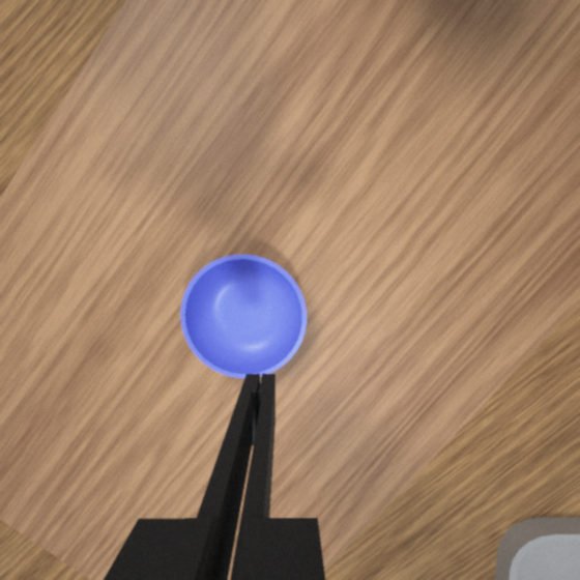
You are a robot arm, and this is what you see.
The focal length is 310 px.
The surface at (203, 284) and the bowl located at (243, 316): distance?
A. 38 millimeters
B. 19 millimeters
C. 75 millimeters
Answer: A. 38 millimeters
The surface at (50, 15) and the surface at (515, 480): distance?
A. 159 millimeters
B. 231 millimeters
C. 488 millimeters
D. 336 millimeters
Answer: C. 488 millimeters
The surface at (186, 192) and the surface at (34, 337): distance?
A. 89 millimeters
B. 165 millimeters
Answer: B. 165 millimeters
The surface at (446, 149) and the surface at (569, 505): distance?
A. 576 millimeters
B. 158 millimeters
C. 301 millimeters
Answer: C. 301 millimeters
